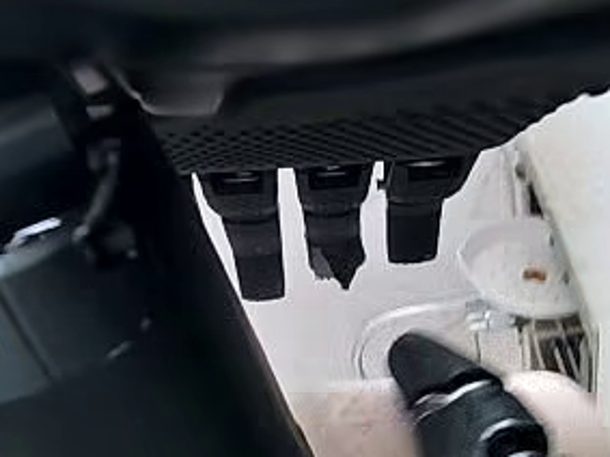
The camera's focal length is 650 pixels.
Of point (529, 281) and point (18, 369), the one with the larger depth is point (529, 281).
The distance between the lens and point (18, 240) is 6.2cm.
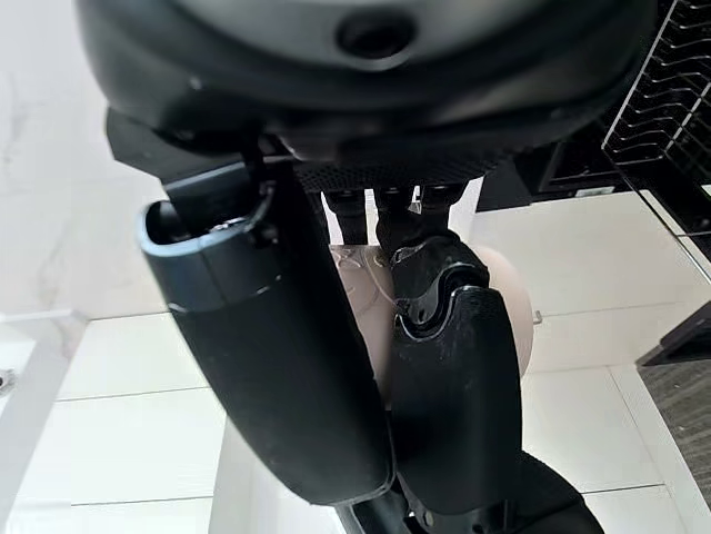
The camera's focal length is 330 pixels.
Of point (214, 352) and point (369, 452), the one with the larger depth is point (369, 452).
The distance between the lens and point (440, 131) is 6.3cm.
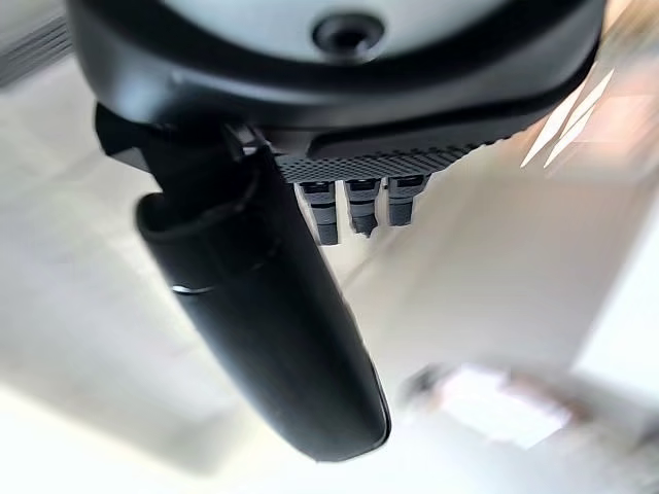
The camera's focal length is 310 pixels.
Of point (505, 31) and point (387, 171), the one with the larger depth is point (387, 171).
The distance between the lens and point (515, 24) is 4.6cm.
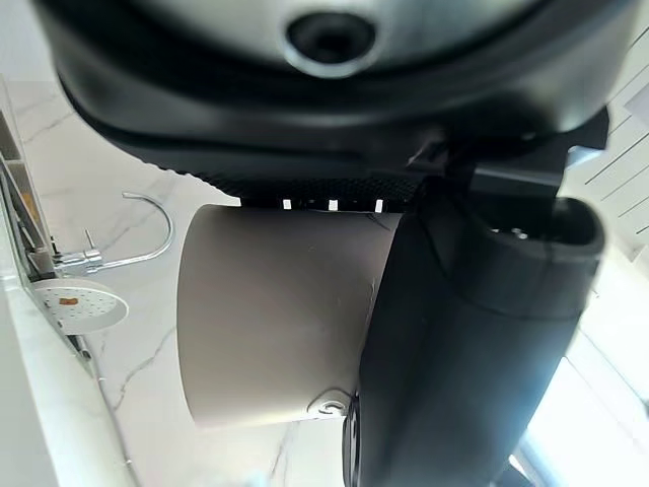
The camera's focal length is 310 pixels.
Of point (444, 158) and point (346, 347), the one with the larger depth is point (346, 347).
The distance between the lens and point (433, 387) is 6.7cm.
